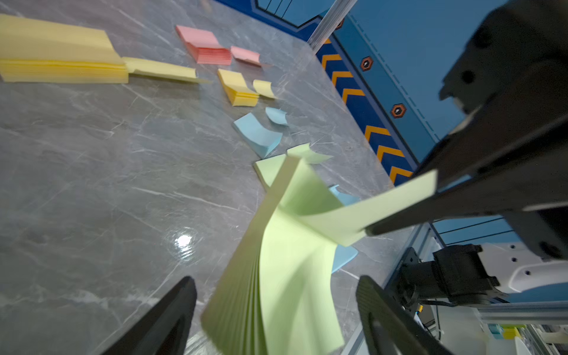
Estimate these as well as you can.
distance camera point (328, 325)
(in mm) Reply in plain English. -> Measured from the camera, point (328, 325) is 98 millimetres away.
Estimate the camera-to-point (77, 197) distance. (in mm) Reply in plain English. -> The distance between the lens and point (77, 197) is 184 millimetres.
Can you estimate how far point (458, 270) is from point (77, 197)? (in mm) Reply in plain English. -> The distance separating point (77, 197) and point (458, 270) is roughly 537 millimetres.
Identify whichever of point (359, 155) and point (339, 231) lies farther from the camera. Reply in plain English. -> Between point (359, 155) and point (339, 231), the more distant from the lens is point (359, 155).
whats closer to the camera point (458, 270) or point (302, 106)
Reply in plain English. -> Of point (458, 270) and point (302, 106), the one in front from the camera's view is point (458, 270).
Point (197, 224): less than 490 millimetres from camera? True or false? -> True
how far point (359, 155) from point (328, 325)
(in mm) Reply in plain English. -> The straight-line distance between point (359, 155) and point (328, 325) is 545 millimetres.
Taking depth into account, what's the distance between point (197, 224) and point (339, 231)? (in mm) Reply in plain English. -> The actual distance between point (197, 224) and point (339, 231) is close to 190 millimetres.
